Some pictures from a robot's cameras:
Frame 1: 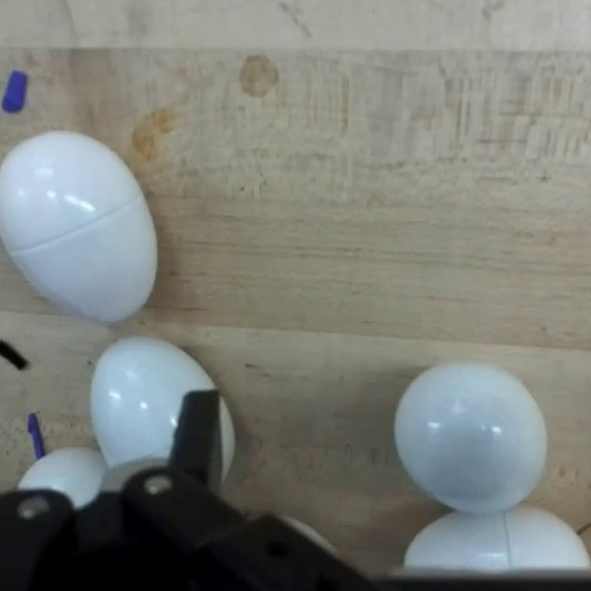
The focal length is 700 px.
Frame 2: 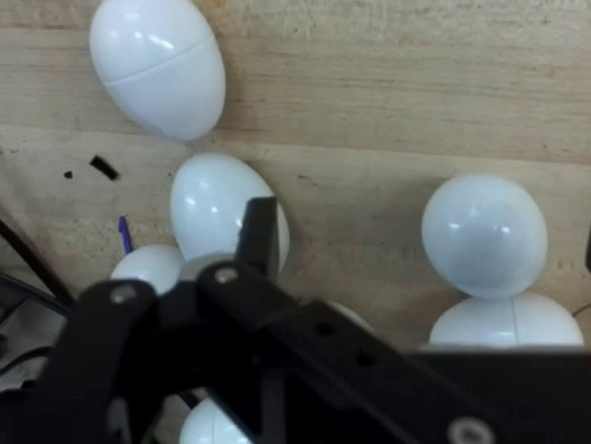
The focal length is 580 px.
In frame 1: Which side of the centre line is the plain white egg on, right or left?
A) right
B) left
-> A)
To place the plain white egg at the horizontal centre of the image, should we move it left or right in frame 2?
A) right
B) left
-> B)
